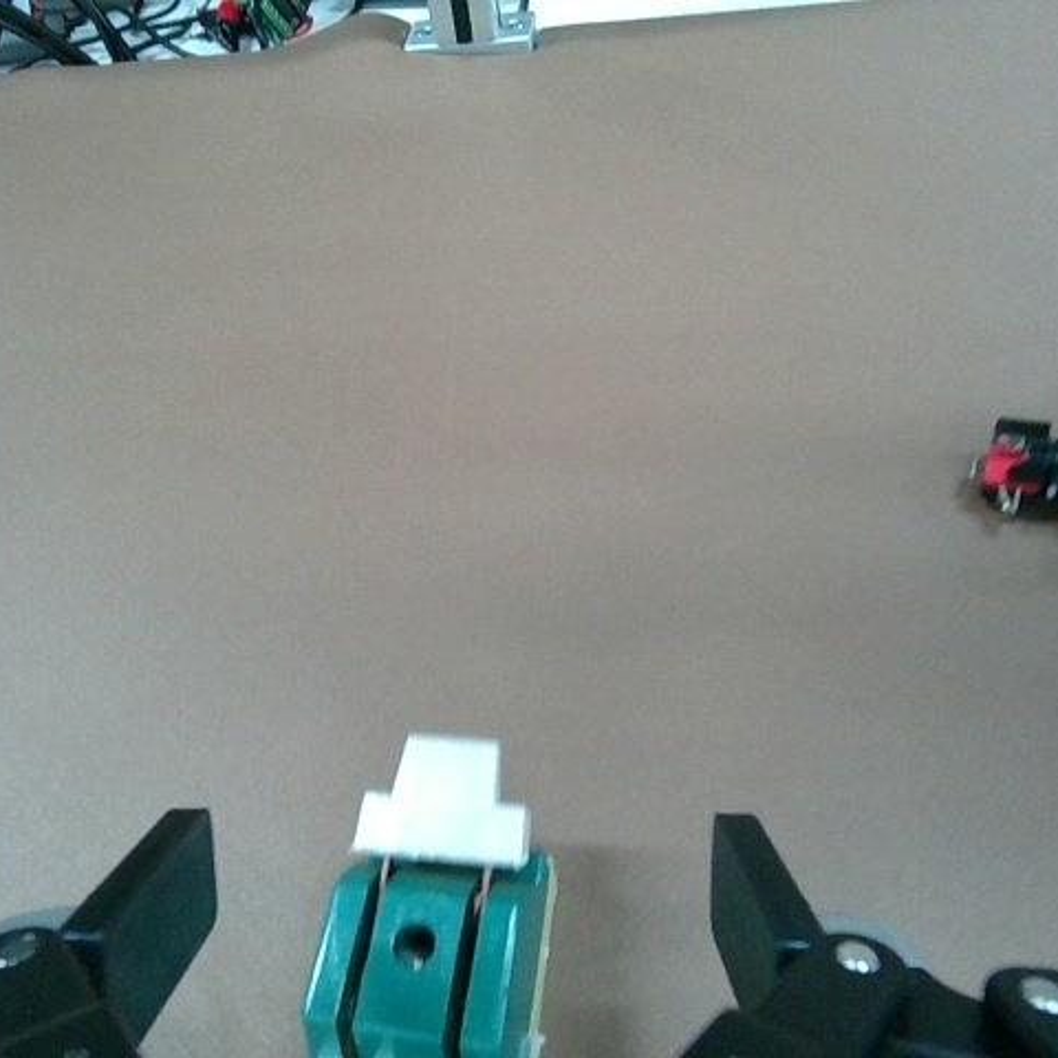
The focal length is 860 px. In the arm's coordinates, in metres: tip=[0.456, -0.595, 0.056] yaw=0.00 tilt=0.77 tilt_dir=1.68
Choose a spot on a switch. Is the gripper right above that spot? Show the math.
Switch: pixel (426, 937)
Going straight down, the gripper lands at: (477, 892)
Gap right in the picture ≈ -0.012 m
Gap up in the picture ≈ -0.008 m
Picture right, in the arm's axes = (cos(yaw), sin(yaw)) = (cos(0.00), sin(0.00)) = (1.000, 0.000)
Picture up, in the arm's axes = (-sin(yaw), cos(yaw)) = (0.000, 1.000)
Move = gap right × picture right + gap up × picture up = -0.012 × (1.000, 0.000) + (-0.008) × (0.000, 1.000) = (-0.012, -0.008) m
Target = tip + move = (0.456, -0.595) + (-0.012, -0.008) = (0.444, -0.603) m
Distance to move = √((-0.012)² + (-0.008)²) = 0.014 m
Lined up (within 0.02 m)? 0.014 < 0.02, so yes
